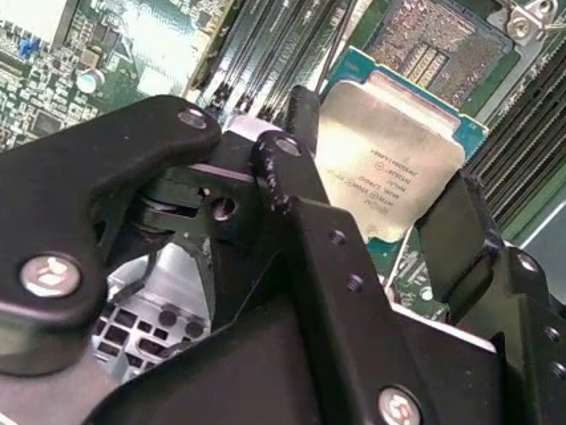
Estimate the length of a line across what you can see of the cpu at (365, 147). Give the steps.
Real size ≈ 4.2 cm
Edge pixels: (319, 112), (435, 200)
Apparent size = √((435 - 319)² + (200 - 112)²) = 146 px
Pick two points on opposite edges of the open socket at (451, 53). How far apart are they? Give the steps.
Real size ≈ 5.2 cm
Edge pixels: (387, 11), (489, 78)
Apparent size = √((489 - 387)² + (78 - 11)²) = 122 px
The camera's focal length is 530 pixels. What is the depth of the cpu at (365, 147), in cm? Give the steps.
Depth = focal length × real size / apparent size = 530 × 4.2 / 146 = 15.2 cm
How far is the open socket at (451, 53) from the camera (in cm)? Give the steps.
Depth = focal length × real size / apparent size = 530 × 5.2 / 122 = 22.6 cm
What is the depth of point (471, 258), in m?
0.126
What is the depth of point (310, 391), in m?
0.067
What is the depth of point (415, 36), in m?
0.216
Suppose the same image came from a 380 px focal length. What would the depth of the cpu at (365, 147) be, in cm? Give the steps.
Depth = focal length × real size / apparent size = 380 × 4.2 / 146 = 10.9 cm
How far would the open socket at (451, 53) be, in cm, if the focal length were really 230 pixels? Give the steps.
Depth = focal length × real size / apparent size = 230 × 5.2 / 122 = 9.8 cm
